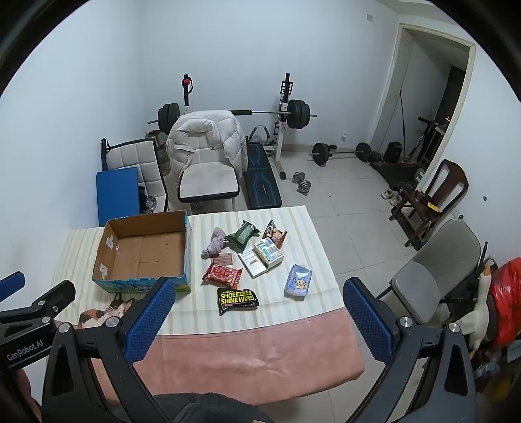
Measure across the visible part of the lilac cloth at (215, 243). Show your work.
Physical span ≈ 10.0 cm
Endpoints: (209, 255), (223, 230)
Span in the image = √((223 - 209)² + (255 - 230)²) = 29 px
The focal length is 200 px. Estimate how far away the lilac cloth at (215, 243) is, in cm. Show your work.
Distance from the camera = focal length · physical span / span in the image = 200 · 10.0 / 29 = 69.0 cm
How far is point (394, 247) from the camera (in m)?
1.594
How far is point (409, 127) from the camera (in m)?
2.270
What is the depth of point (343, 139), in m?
2.455
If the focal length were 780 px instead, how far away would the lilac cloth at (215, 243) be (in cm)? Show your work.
Distance from the camera = focal length · physical span / span in the image = 780 · 10.0 / 29 = 269.0 cm
